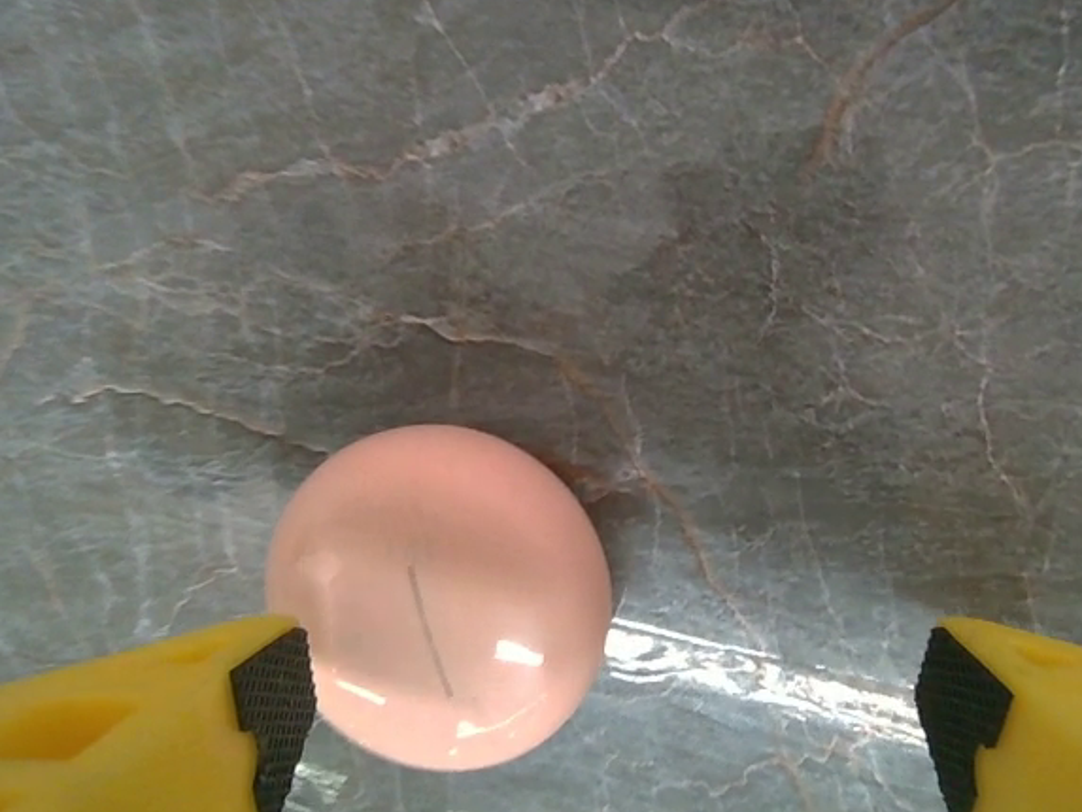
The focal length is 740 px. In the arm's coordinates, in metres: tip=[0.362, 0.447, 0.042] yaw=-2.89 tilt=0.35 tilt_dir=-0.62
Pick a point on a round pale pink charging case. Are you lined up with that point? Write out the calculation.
Round pale pink charging case: pixel (439, 567)
Spot straight below the gripper: (642, 586)
Error right in the image: about -0.023 m
Error up in the image: about 0.009 m
Image right, in the arm's axes = (cos(yaw), sin(yaw)) = (cos(-2.89), sin(-2.89)) = (-0.969, -0.249)
Image up, in the arm's axes = (-sin(yaw), cos(yaw)) = (0.249, -0.969)
Move = error right * image right + error up * image up = -0.023 * (-0.969, -0.249) + 0.009 * (0.249, -0.969) = (0.025, -0.003) m
New position = tip + move = (0.362, 0.447) + (0.025, -0.003) = (0.387, 0.444) m
Length of the move = sqrt(0.025^2 + (-0.003)^2) = 0.025 m
Lined up (within 0.02 m)? 0.025 >= 0.02, so no
